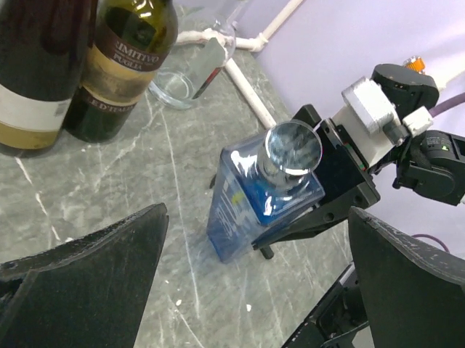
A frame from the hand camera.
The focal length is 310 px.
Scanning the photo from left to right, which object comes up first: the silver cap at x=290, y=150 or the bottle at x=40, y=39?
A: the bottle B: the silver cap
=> A
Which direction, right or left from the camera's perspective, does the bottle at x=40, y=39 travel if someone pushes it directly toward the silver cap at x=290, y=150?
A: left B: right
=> B
